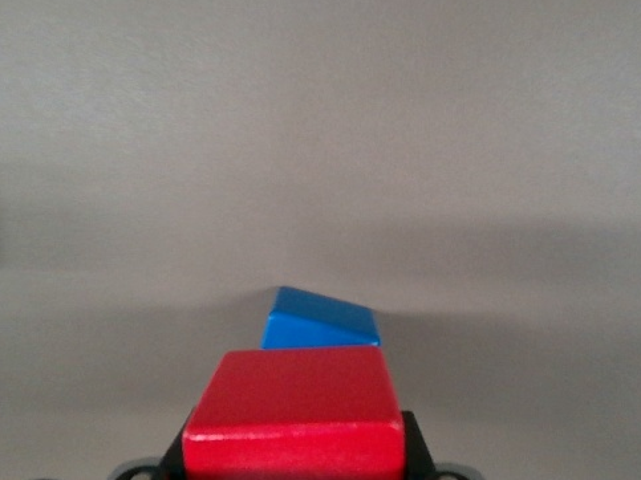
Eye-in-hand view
I need to know: is the blue block located at (x=320, y=320) nearer the camera than the red block located at (x=293, y=462) is? no
Range to the spot at (x=266, y=410)? 12.7cm
Could you work out the distance between the red block located at (x=293, y=462) and the spot at (x=125, y=383)? 18.6cm
Give me the depth of the spot at (x=33, y=475). 28.6cm
